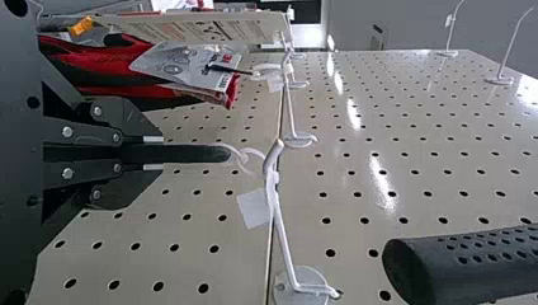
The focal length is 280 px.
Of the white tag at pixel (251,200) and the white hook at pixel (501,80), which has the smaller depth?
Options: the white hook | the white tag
the white tag

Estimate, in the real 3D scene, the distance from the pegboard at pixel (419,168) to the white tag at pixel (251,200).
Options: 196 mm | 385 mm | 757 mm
196 mm

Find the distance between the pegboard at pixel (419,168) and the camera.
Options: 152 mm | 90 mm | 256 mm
256 mm

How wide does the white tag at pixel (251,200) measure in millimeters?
12 mm

